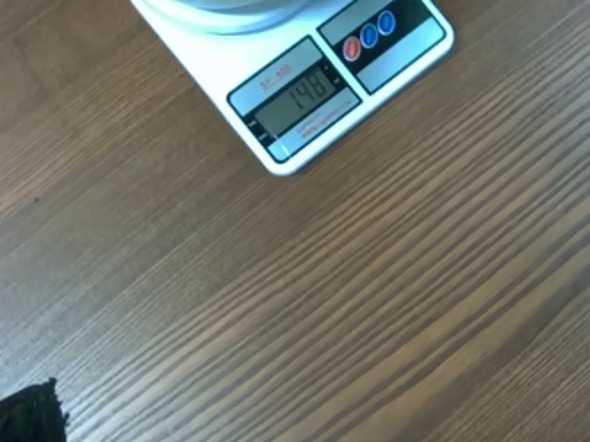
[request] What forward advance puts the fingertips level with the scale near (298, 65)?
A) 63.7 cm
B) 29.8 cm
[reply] B) 29.8 cm
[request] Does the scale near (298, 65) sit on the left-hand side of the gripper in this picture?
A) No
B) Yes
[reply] B) Yes
